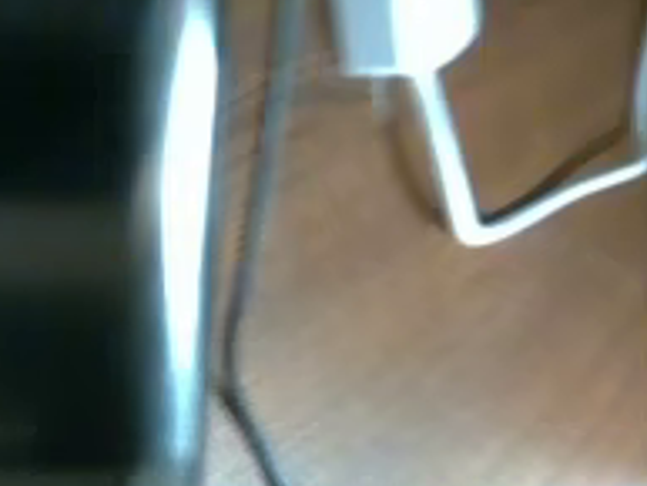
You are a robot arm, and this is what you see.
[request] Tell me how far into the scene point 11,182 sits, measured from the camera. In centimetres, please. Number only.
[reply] 5.5
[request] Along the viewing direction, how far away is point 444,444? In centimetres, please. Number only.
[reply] 48.1
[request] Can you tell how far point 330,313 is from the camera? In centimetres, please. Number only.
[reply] 40.0
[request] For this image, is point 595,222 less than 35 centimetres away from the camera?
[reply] No.
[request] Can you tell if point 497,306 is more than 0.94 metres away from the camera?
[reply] No.
